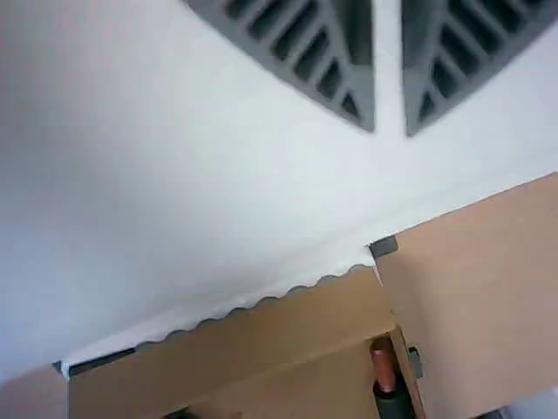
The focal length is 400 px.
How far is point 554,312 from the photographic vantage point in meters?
0.268

